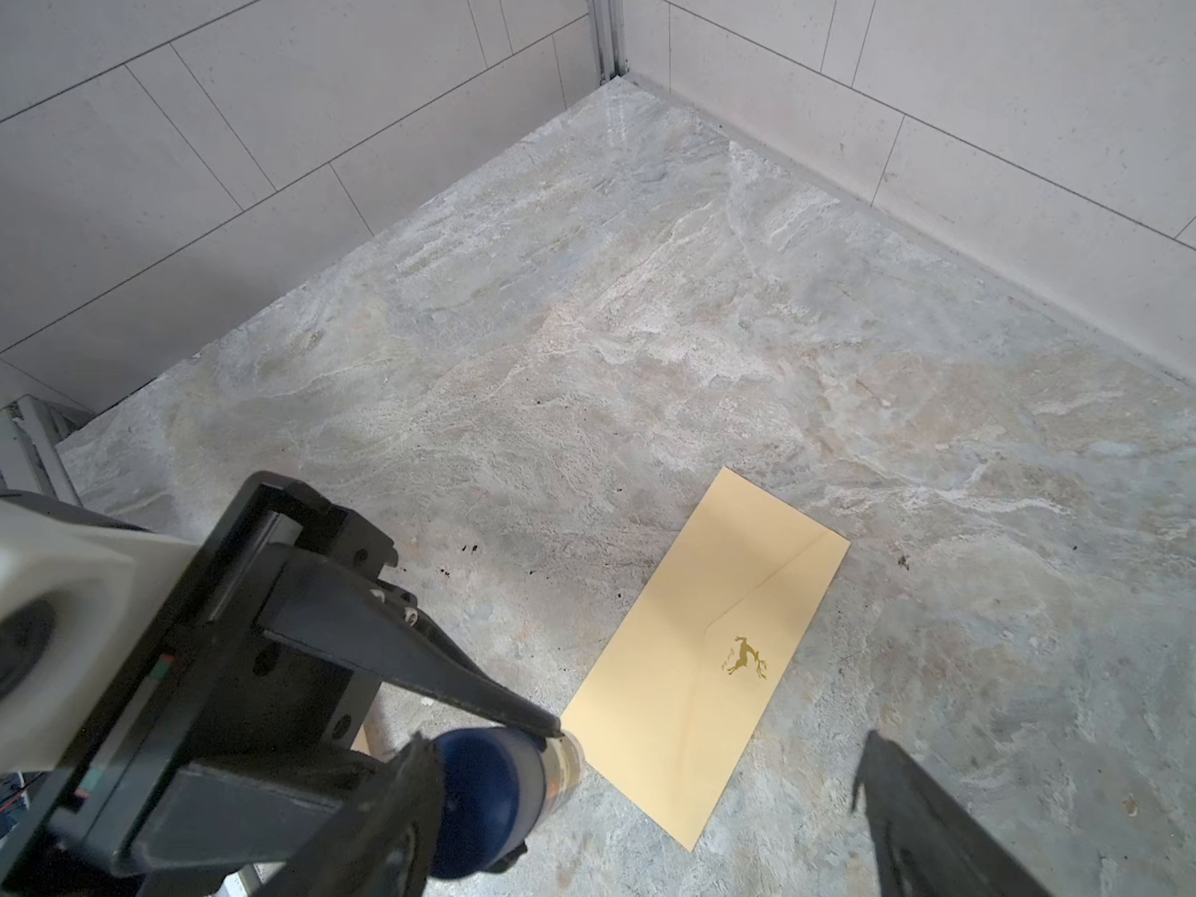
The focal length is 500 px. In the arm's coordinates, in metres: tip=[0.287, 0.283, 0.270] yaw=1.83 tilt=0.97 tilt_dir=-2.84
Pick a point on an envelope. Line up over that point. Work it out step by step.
Envelope: at (703, 661)
Where the gripper would land: (666, 775)
Gap right in the image: about 0.026 m
Gap up in the image: about 0.064 m
Image right, in the arm's axes = (cos(yaw), sin(yaw)) = (cos(1.83), sin(1.83)) = (-0.256, 0.967)
Image up, in the arm's axes = (-sin(yaw), cos(yaw)) = (-0.967, -0.256)
Move = gap right * image right + gap up * image up = 0.026 * (-0.256, 0.967) + 0.064 * (-0.967, -0.256) = (-0.069, 0.009) m
Goal = tip + move = (0.287, 0.283) + (-0.069, 0.009) = (0.218, 0.292) m
Distance to move = sqrt((-0.069)^2 + 0.009^2) = 0.070 m
Lined up already (within 0.02 m)? 0.070 >= 0.02, so no
